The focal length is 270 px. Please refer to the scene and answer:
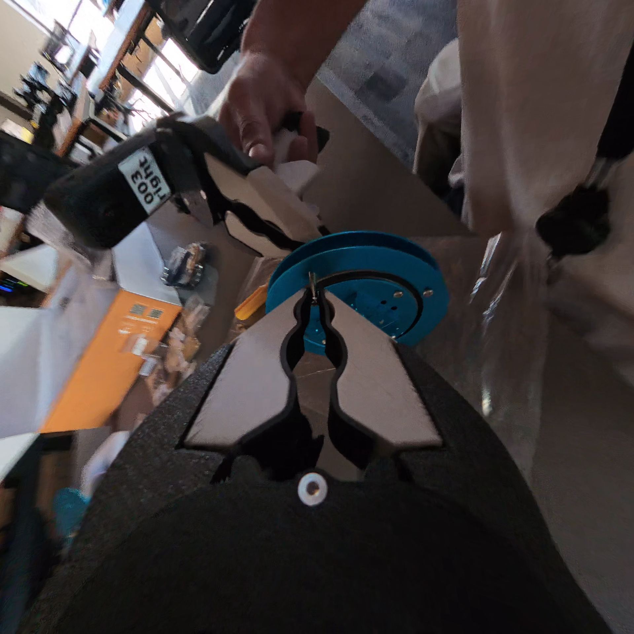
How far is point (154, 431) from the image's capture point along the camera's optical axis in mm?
66

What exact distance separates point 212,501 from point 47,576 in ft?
6.185

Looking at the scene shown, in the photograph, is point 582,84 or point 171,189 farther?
point 171,189

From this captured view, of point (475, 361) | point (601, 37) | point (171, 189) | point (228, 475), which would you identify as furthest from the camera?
point (171, 189)

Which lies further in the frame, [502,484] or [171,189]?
[171,189]

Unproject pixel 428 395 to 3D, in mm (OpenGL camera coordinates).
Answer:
(32, -22, -76)

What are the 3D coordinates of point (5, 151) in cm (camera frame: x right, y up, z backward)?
(-168.4, 89.4, -143.6)

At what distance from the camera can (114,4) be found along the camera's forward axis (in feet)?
7.832

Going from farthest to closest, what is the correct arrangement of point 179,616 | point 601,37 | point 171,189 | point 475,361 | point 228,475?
point 171,189
point 475,361
point 601,37
point 228,475
point 179,616

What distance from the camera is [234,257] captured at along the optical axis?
0.380 m

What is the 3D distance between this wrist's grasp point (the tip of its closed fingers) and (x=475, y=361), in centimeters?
12.8

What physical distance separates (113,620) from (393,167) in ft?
1.056

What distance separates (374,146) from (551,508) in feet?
1.098

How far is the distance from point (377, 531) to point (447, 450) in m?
0.027

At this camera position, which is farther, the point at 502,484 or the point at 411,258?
the point at 411,258

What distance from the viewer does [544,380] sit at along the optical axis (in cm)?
16.7

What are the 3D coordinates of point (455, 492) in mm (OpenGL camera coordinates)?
(28, -36, -55)

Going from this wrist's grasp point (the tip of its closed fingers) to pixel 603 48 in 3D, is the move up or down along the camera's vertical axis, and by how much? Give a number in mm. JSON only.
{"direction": "up", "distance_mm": 92}

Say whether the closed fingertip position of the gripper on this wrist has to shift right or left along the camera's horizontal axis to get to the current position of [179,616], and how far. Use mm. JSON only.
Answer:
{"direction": "left", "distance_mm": 19}

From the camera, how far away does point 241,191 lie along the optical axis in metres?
0.167

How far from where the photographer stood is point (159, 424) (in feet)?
0.222

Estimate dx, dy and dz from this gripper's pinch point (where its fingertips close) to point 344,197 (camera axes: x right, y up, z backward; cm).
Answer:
(3.1, 11.8, -14.3)

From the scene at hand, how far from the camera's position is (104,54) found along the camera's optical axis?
1.753 metres

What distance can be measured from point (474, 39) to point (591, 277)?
0.161 meters

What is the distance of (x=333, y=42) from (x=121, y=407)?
1.858 feet

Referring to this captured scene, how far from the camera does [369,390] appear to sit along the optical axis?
77 millimetres

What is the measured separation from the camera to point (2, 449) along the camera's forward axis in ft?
1.315
